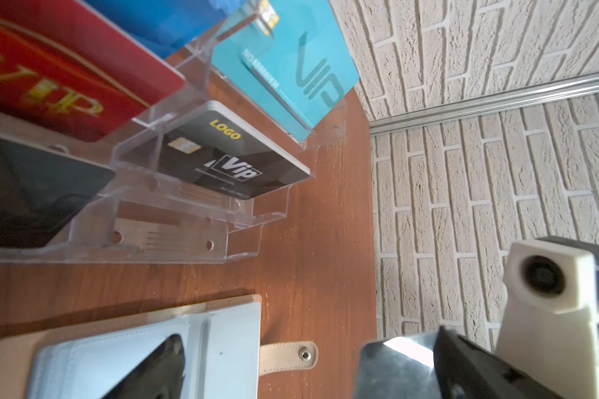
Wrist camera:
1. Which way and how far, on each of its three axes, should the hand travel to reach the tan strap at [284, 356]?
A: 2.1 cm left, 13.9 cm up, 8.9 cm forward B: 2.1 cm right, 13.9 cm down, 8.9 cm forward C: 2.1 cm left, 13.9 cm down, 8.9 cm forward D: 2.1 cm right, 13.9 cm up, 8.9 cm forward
C: 2.1 cm left, 13.9 cm down, 8.9 cm forward
